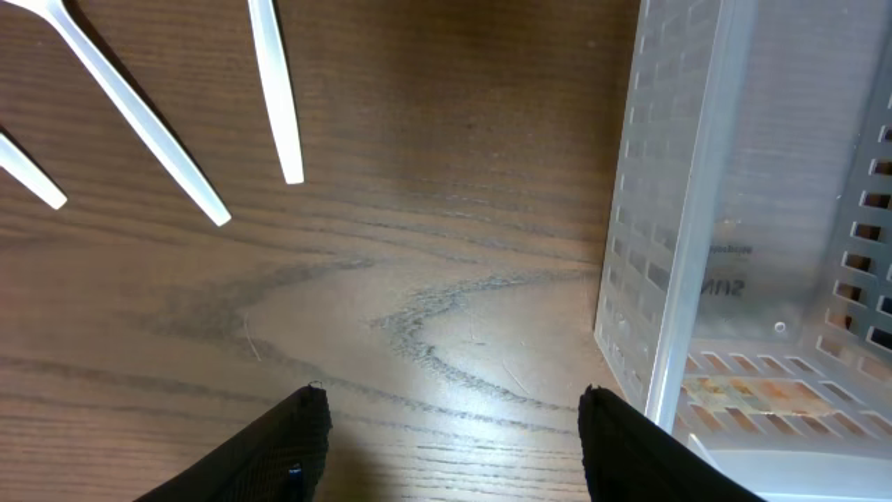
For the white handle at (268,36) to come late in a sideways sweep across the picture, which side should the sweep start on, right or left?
right
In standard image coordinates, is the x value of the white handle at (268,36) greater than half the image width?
no
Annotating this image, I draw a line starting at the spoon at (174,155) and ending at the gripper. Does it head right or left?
right
